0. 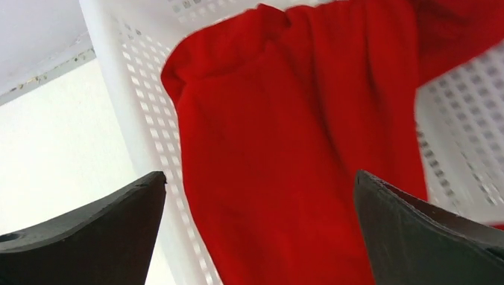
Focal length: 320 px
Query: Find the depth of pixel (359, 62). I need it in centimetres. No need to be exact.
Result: It's about 23 cm away.
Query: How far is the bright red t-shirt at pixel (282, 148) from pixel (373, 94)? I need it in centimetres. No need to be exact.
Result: It comes to 8 cm.
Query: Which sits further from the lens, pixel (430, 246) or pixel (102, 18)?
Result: My answer is pixel (102, 18).
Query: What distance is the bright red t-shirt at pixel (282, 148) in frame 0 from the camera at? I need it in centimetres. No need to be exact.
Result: Estimated at 24 cm.
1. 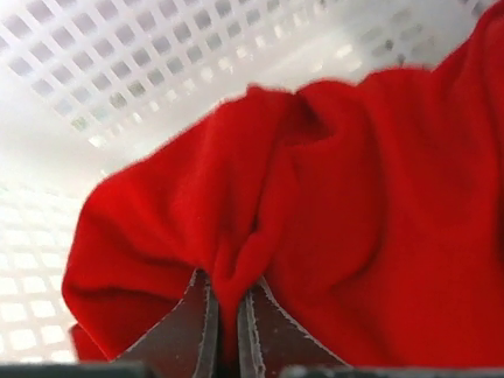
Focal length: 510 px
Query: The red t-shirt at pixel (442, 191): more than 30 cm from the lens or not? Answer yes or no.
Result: No
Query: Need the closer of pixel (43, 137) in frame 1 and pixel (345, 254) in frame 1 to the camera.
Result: Should be pixel (345, 254) in frame 1.
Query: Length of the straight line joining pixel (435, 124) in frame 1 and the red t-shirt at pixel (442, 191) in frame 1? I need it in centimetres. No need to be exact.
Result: Roughly 2 cm in a straight line.
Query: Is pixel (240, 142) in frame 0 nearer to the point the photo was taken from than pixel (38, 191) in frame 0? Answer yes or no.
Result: Yes
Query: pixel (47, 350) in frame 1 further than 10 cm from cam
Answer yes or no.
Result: Yes
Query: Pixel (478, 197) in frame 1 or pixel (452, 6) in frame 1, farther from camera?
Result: Pixel (452, 6) in frame 1, by depth.
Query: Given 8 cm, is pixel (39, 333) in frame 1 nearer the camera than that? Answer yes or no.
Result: No
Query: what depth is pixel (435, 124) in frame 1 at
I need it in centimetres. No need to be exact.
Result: 16 cm from the camera.
